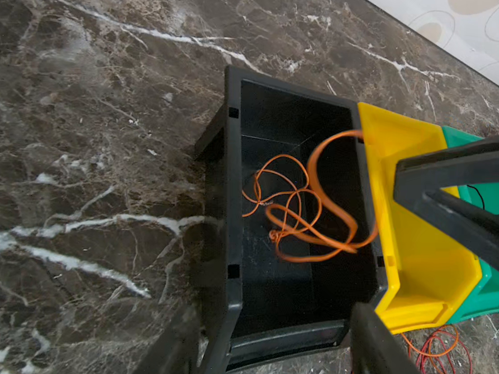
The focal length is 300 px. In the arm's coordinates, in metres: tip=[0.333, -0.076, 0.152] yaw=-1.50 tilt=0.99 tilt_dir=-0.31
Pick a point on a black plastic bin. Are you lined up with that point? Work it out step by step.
Black plastic bin: pixel (276, 307)
Going straight down, the gripper lands at: (170, 311)
Error right in the picture ~ 0.082 m
Error up in the picture ~ 0.000 m
Picture right, in the arm's axes = (cos(yaw), sin(yaw)) = (cos(-1.50), sin(-1.50)) = (0.071, -0.997)
Picture up, in the arm's axes = (-sin(yaw), cos(yaw)) = (0.997, 0.071)
Move = error right * picture right + error up * picture up = 0.082 * (0.071, -0.997) + 0.000 * (0.997, 0.071) = (0.006, -0.082) m
Target = tip + move = (0.333, -0.076) + (0.006, -0.082) = (0.339, -0.158) m
Distance to move = sqrt(0.006**2 + (-0.082)**2) = 0.082 m
Lined up (within 0.02 m)? 0.082 >= 0.02, so no
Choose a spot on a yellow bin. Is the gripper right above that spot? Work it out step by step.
Yellow bin: pixel (434, 274)
Going straight down, the gripper lands at: (170, 311)
Error right in the picture ~ 0.238 m
Error up in the picture ~ 0.024 m
Picture right, in the arm's axes = (cos(yaw), sin(yaw)) = (cos(-1.50), sin(-1.50)) = (0.071, -0.997)
Picture up, in the arm's axes = (-sin(yaw), cos(yaw)) = (0.997, 0.071)
Move = error right * picture right + error up * picture up = 0.238 * (0.071, -0.997) + 0.024 * (0.997, 0.071) = (0.041, -0.236) m
Target = tip + move = (0.333, -0.076) + (0.041, -0.236) = (0.374, -0.312) m
Distance to move = sqrt(0.041**2 + (-0.236)**2) = 0.240 m
Lined up (within 0.02 m)? 0.240 >= 0.02, so no
